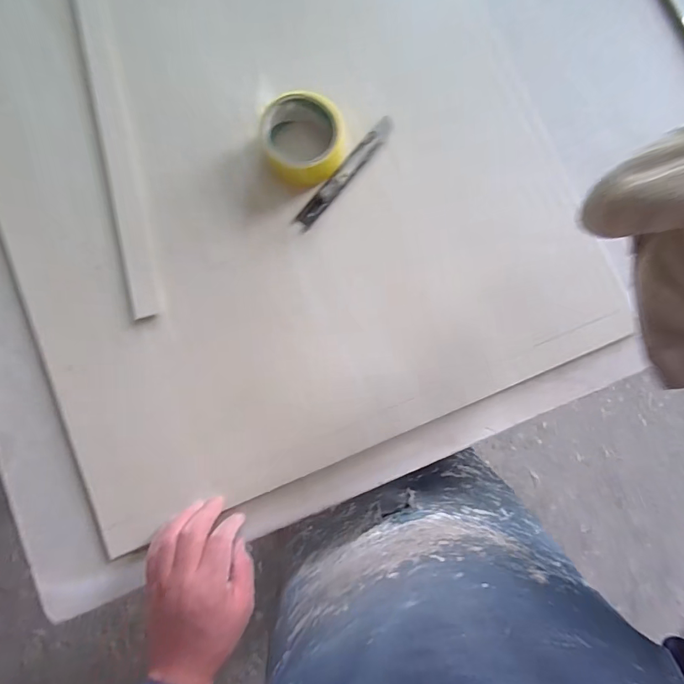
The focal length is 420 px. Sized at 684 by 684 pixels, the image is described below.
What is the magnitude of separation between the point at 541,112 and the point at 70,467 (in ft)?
2.212

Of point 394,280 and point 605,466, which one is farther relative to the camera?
point 605,466

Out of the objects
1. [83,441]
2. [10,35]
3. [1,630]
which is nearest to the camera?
[83,441]

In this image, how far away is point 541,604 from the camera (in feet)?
0.903

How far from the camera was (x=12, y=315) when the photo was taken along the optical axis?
17.96 inches

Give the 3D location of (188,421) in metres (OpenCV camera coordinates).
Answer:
(-0.168, 0.087, 0.455)

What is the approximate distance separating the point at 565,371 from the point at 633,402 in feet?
3.878

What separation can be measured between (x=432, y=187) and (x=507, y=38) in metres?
0.211

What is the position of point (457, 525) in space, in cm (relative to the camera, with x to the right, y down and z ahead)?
(11.3, 17.9, 40.5)

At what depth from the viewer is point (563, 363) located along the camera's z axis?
1.568 feet

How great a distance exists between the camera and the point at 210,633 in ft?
1.179

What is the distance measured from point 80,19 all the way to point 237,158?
250 millimetres

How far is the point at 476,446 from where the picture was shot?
1338 millimetres

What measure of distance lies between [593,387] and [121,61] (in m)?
0.664

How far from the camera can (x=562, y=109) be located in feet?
1.647

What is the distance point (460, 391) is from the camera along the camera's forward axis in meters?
0.461

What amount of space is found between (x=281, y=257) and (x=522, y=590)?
14.85 inches

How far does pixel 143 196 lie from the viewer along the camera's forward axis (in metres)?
0.464

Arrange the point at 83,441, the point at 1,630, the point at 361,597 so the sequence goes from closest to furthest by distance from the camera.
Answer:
the point at 361,597 → the point at 83,441 → the point at 1,630

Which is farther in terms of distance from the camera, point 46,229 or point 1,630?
point 1,630

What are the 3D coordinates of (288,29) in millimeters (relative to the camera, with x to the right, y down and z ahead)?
(-65, -384, 510)

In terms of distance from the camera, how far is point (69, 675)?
1.308 metres

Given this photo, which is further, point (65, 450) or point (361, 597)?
point (65, 450)
